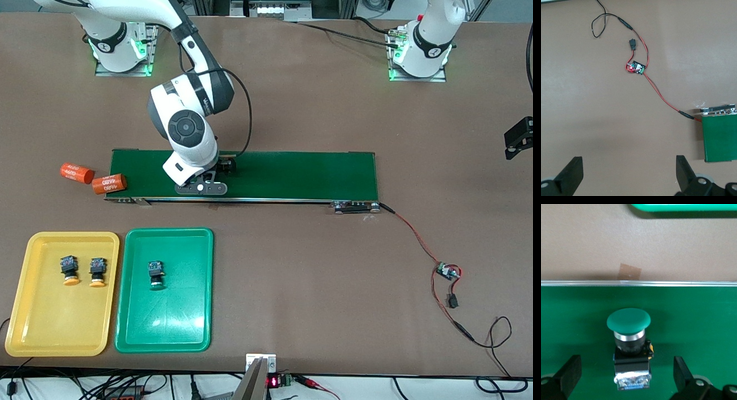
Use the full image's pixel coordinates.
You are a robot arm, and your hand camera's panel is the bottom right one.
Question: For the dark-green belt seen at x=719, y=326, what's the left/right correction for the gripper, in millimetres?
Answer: Something like 97mm to the right.

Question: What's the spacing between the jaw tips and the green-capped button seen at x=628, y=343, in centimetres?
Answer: Close to 3.1cm.

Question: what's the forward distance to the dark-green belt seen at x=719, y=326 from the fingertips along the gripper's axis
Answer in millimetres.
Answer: The dark-green belt seen at x=719, y=326: 8mm.

